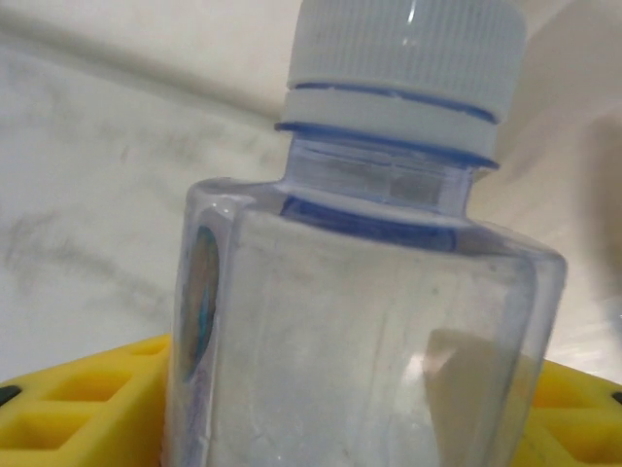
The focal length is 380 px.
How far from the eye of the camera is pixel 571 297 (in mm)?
195

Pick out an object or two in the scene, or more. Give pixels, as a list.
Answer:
- clear plastic bottle [360, 331]
- white cap [408, 58]

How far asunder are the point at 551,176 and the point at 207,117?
37.6cm

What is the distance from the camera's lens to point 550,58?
42.3cm

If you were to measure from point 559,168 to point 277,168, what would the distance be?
12.82 inches

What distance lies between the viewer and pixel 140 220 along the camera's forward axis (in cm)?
39.1

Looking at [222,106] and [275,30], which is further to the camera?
[222,106]

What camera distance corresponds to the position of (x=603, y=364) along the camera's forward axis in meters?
0.185

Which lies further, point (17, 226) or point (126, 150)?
point (126, 150)

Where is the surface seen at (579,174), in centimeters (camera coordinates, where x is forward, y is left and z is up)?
(21.7, -15.5, 3.3)

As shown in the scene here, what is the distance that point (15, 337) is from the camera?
31.5 cm

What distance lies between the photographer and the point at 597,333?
0.614 ft

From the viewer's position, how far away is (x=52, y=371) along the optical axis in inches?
2.78

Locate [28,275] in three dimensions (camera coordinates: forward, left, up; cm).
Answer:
(33.2, 24.8, -3.9)

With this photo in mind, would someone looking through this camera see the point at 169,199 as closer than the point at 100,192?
No

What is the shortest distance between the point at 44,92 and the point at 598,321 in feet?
1.633

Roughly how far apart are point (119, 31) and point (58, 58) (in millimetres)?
70

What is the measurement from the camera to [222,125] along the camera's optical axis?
471 mm
